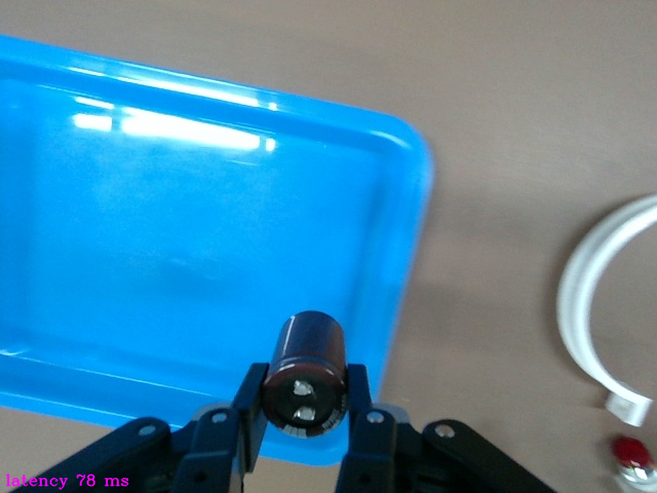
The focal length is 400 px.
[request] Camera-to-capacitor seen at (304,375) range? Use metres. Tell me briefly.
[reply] About 0.137 m.
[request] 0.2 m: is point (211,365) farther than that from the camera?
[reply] yes
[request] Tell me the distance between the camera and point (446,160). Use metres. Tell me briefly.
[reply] Roughly 0.285 m.
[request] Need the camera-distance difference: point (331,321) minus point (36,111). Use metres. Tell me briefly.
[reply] Around -0.105 m, I think.
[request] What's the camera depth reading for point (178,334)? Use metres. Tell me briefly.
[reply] 0.316 m.
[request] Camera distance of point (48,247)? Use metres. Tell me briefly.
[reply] 0.302 m from the camera.
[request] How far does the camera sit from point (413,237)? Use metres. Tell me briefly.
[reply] About 0.272 m from the camera.
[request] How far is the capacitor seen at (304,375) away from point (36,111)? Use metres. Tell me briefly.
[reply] roughly 0.285 m
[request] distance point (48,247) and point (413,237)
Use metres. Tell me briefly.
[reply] Straight line: 0.274 m.
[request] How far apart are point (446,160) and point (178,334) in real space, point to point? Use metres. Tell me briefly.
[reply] About 0.245 m apart.
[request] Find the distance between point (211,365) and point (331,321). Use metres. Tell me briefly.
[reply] About 0.185 m.
